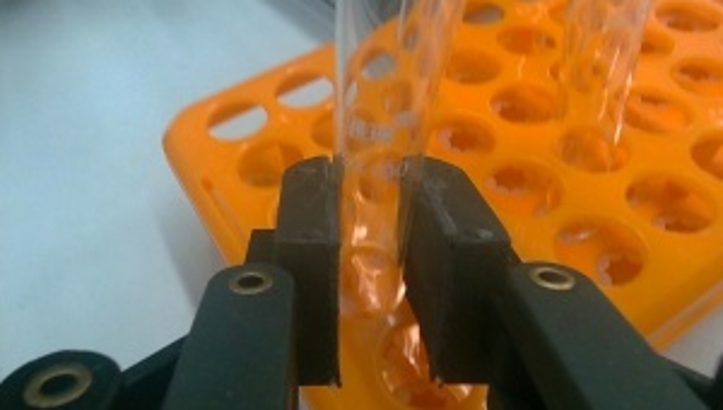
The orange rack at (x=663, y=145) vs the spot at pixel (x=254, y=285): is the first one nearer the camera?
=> no
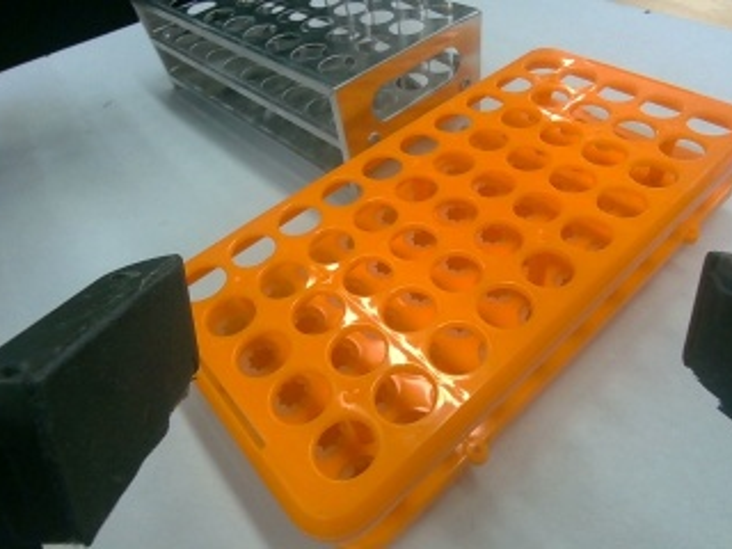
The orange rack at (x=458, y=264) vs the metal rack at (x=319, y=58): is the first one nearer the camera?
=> yes
